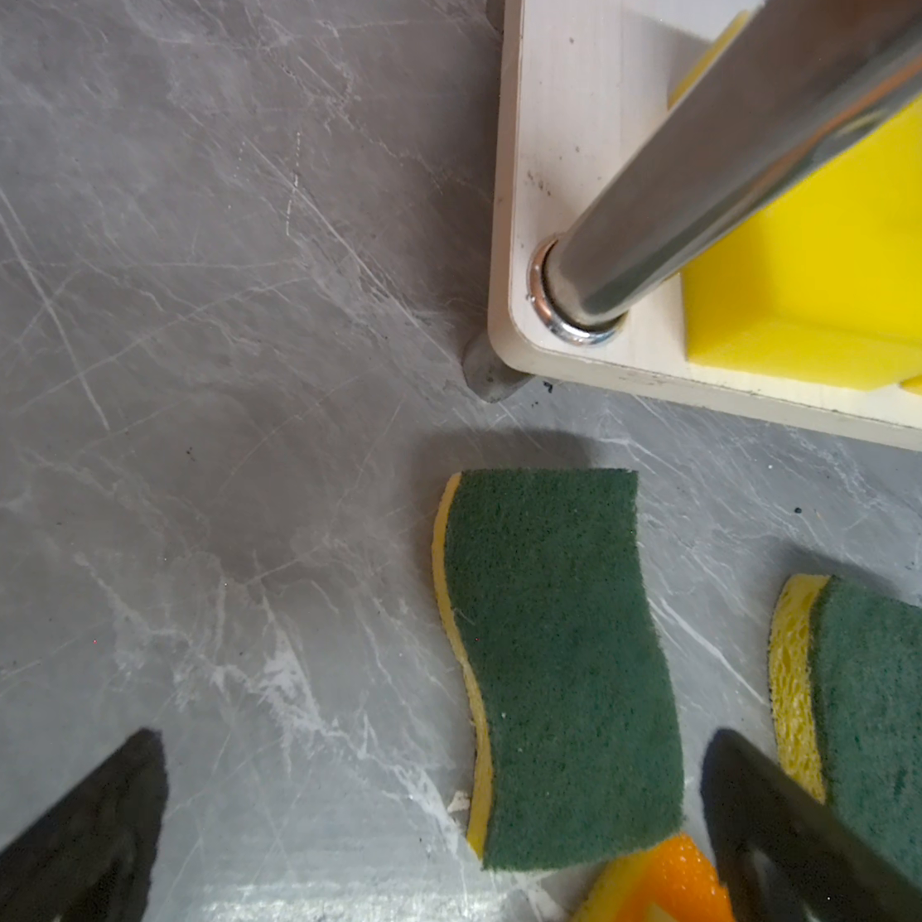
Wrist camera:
Suppose someone exchanges the positions of the green sponge at <536, 544> and the wavy sponge at <862, 651>; where would the wavy sponge at <862, 651> sit relative to the green sponge at <536, 544> in the photo, right or left?
A. left B. right
Answer:
A
Which direction should the wavy sponge at <862, 651> be nudged, right or left, to bring it sideways toward the green sponge at <536, 544> in the picture?
A. right B. left
Answer:
B
